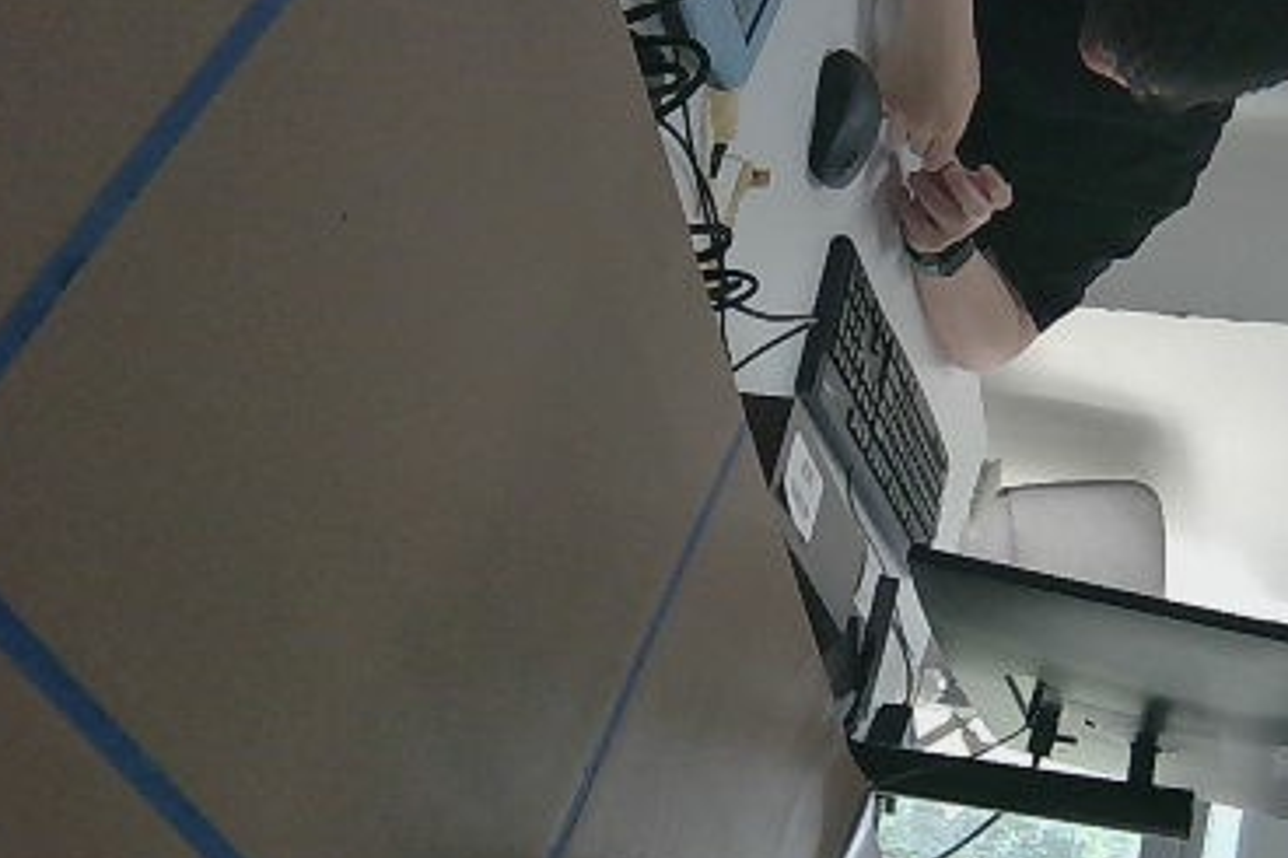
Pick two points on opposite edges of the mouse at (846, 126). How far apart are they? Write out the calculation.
Real size ≈ 10.4 cm
Opposite edges: (839, 188), (856, 52)
Apparent size = √((856 − 839)² + (188 − 52)²) = 137 px
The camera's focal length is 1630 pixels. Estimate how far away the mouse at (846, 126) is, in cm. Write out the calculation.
Depth = focal length × real size / apparent size = 1630 × 10.4 / 137 = 123.7 cm
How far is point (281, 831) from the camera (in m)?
0.558
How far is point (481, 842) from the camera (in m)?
0.692
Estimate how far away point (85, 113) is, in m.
0.438
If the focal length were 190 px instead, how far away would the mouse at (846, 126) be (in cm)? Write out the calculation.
Depth = focal length × real size / apparent size = 190 × 10.4 / 137 = 14.4 cm
